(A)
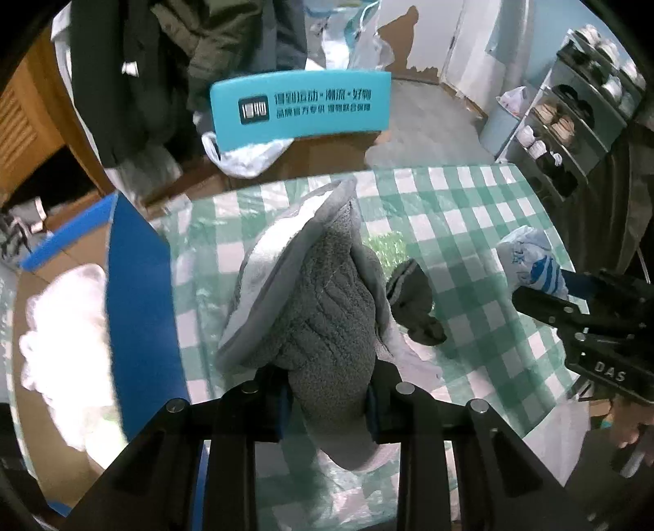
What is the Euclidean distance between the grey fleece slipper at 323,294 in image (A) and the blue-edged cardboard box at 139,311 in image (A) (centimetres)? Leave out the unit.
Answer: 17.2
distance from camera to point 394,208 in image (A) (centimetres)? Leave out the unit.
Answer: 30.4
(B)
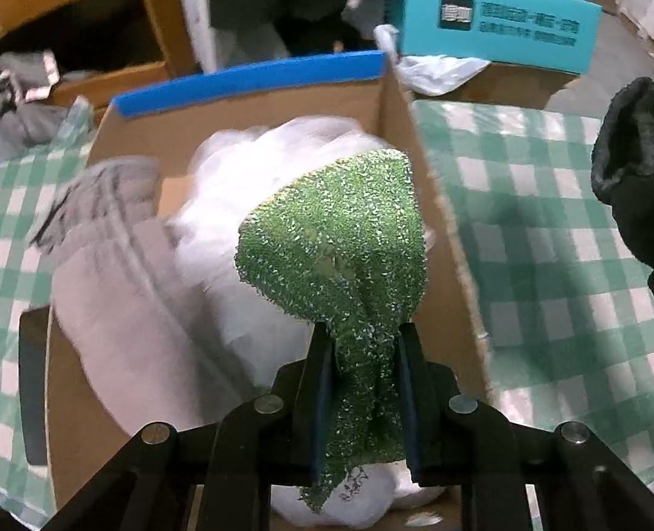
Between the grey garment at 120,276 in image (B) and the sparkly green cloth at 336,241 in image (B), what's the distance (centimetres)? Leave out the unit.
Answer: 12.4
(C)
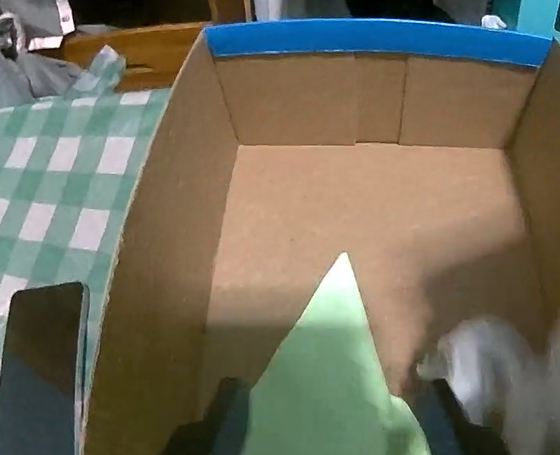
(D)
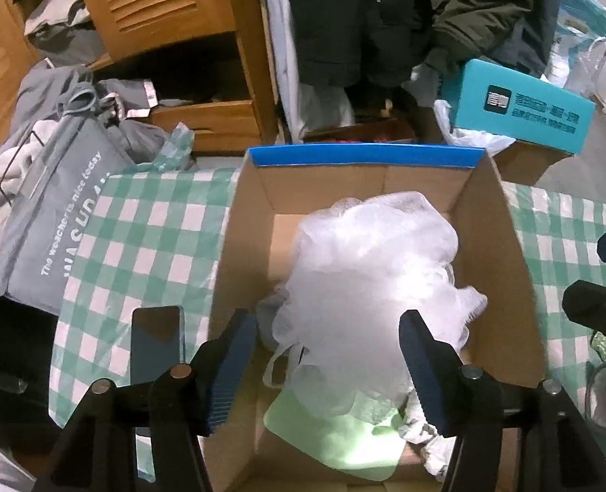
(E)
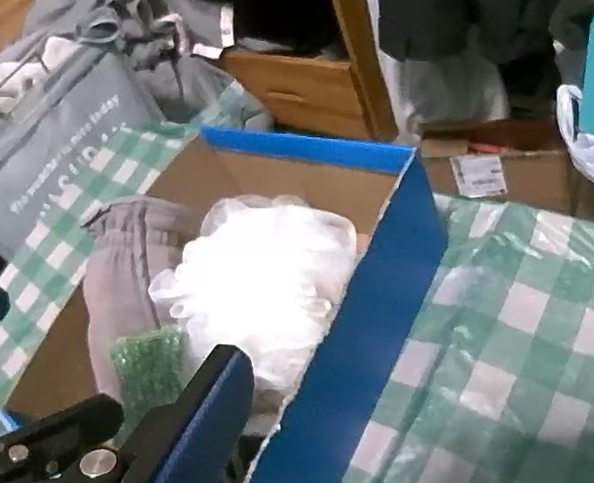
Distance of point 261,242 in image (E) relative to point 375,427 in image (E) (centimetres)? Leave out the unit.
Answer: 14.8
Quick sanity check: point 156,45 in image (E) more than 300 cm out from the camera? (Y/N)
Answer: N.
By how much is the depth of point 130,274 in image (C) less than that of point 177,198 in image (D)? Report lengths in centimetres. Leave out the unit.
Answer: 20.0
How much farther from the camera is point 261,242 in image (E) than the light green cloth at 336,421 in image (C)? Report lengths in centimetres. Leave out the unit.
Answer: 12.9
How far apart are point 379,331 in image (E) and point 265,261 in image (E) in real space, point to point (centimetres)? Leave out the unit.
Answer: 8.8
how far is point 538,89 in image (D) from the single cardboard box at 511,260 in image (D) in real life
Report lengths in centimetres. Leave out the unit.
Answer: 42.4
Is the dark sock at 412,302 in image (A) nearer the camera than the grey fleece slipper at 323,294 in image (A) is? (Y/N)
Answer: N.
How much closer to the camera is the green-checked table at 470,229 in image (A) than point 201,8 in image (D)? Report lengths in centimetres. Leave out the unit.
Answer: 11.3
